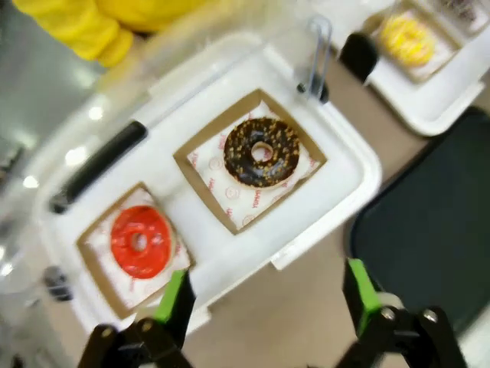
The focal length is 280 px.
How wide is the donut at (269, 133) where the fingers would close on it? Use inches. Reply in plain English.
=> The width across the donut at (269, 133) works out to 4 inches.
